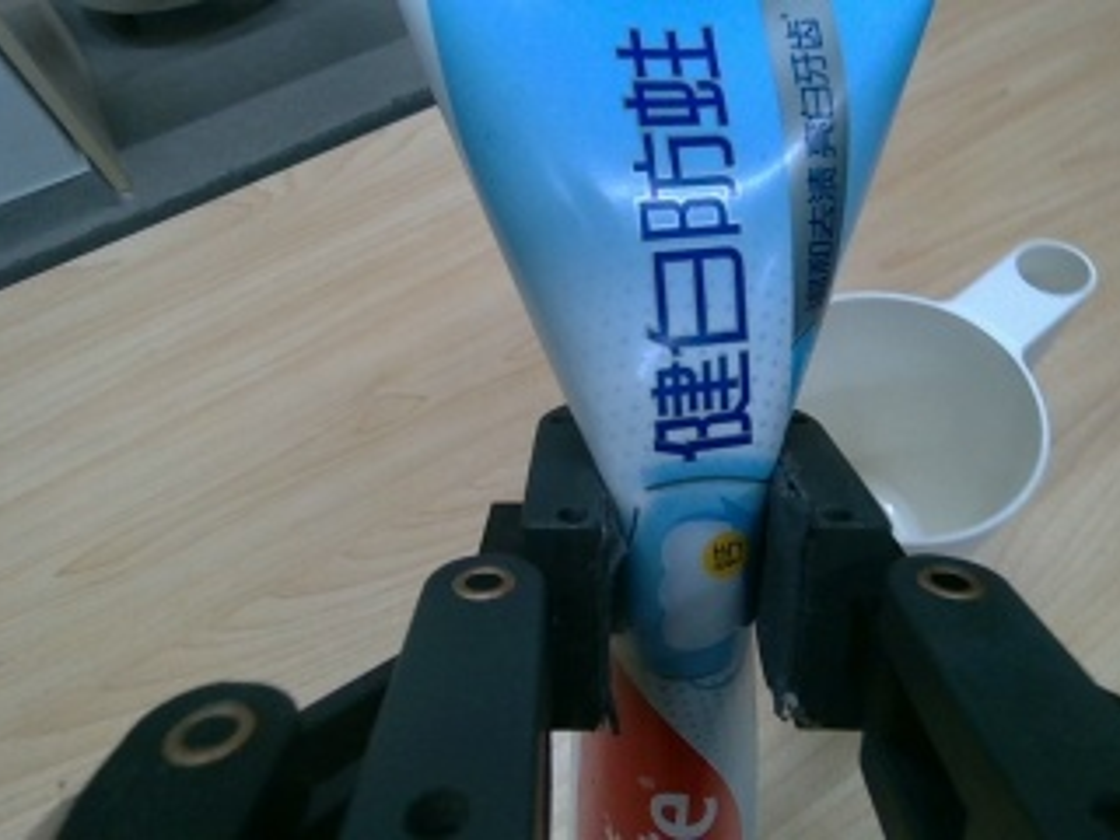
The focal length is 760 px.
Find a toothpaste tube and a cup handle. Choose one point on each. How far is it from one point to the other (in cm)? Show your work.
Toothpaste tube: pixel (670, 124), depth: about 7.7 cm
Cup handle: pixel (1020, 302), depth: about 20.4 cm
Offset across the image: about 10.7 cm
Depth offset = 20.4 - 7.7 = 12.7 cm
Total distance = sqrt(offset across the image^2 + depth offset^2) = sqrt(10.7^2 + 12.7^2) = 16.6 cm
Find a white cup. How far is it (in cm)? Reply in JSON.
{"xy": [922, 393], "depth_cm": 22.8}
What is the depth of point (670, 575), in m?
0.088
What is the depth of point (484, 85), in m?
0.077
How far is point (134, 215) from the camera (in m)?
1.383
